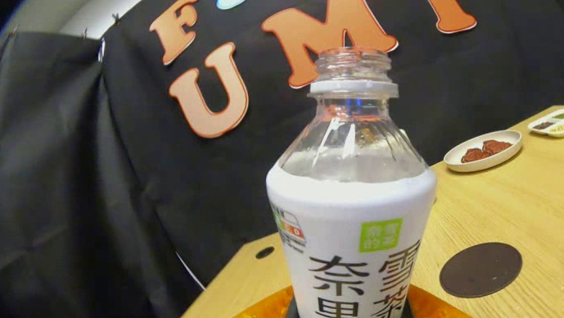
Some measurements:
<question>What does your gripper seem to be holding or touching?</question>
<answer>A clear plastic bottle with a white label</answer>
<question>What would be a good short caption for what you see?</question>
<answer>Orange letters on black cloth behind a wooden table</answer>
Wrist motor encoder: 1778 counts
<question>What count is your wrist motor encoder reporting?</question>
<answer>1778 counts</answer>
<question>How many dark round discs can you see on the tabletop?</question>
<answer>Two</answer>
<question>Pixel (320, 140) is how far from pixel (421, 138) in cm? Return JSON.</question>
<answer>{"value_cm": 69.4}</answer>
<question>Measure how far the uncapped plastic bottle seen at (350, 238) and pixel (557, 73) are from each other. Give it in cm. Return JSON.</question>
<answer>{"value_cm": 106.3}</answer>
